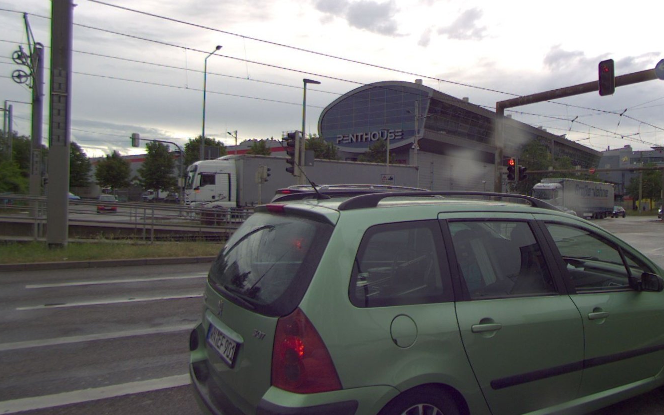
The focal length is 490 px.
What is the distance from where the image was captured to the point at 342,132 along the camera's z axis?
75.6 m

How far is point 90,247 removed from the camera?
10.7 meters

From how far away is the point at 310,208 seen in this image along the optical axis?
2.41m

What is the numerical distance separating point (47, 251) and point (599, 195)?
58466mm

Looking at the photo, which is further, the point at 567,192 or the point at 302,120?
the point at 567,192

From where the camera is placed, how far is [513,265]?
283 cm

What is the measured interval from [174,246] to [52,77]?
4.31 meters

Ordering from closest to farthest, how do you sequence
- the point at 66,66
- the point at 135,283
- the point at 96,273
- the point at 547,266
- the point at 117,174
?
the point at 547,266
the point at 135,283
the point at 96,273
the point at 66,66
the point at 117,174

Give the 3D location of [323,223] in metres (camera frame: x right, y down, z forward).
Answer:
(-0.03, 0.07, 2.31)

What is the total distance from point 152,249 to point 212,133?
65534mm

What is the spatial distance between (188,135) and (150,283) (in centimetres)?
6966

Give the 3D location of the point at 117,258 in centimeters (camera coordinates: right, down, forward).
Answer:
(-419, 97, 1012)

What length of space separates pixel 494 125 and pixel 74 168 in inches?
3174

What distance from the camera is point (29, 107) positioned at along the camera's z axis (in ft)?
72.1

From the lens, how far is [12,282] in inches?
307

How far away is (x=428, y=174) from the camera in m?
75.5

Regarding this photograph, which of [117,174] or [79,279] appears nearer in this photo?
[79,279]

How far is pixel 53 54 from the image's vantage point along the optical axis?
36.4 ft

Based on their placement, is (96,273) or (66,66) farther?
(66,66)

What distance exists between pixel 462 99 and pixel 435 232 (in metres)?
72.4

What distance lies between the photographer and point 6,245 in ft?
34.5

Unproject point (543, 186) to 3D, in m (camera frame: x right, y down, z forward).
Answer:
(22.42, -2.14, 50.09)

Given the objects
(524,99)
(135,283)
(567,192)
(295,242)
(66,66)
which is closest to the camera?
(295,242)
